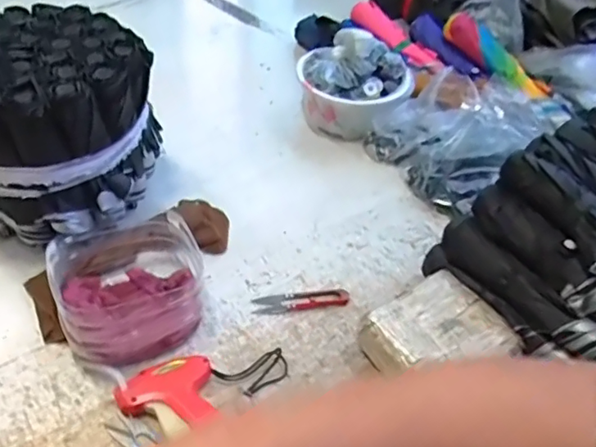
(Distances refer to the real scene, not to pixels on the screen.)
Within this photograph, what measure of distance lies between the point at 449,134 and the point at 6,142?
0.618m

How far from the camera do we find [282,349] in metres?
0.642

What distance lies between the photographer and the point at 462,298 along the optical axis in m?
0.648

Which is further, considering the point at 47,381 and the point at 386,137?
the point at 386,137

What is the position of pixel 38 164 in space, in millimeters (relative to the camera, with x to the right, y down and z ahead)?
(-290, -66, 620)

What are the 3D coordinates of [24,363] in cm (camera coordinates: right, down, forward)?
(-30.1, 15.4, 61.3)

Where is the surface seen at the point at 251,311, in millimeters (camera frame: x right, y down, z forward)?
(-56, 106, 677)

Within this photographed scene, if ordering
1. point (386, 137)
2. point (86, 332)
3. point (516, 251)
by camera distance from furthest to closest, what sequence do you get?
1. point (386, 137)
2. point (516, 251)
3. point (86, 332)

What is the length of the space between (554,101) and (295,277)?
542mm

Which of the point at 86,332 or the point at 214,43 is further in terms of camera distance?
the point at 214,43

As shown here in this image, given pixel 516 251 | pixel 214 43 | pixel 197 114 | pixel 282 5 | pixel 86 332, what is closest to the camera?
pixel 86 332

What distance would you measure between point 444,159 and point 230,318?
1.314ft

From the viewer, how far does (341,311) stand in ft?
2.260

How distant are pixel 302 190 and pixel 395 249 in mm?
173

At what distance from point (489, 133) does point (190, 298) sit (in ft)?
1.665

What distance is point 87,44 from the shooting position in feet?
2.204

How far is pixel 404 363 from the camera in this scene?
586mm

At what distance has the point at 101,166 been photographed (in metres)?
0.663

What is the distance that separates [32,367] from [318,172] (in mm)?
480

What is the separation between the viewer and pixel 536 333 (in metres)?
0.610

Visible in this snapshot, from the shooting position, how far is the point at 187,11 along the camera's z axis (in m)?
1.300

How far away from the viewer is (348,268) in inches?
29.09
